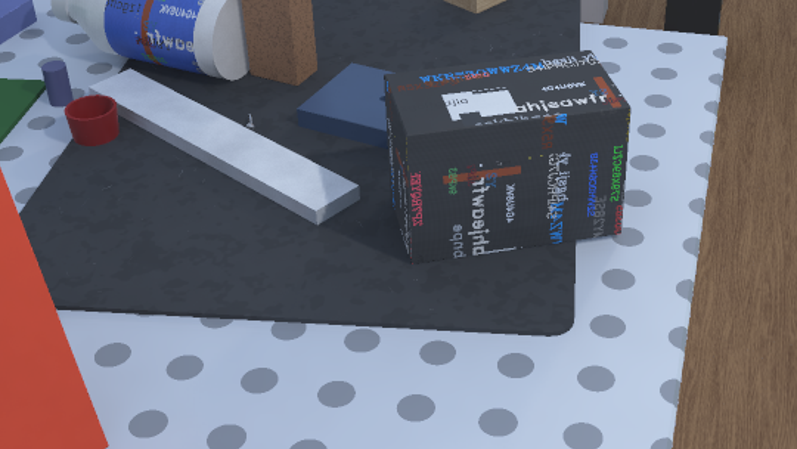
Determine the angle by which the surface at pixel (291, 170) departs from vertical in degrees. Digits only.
90

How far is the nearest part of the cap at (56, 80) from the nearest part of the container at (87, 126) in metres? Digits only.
0.036

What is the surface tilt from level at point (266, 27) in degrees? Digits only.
90

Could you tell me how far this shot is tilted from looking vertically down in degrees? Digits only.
55

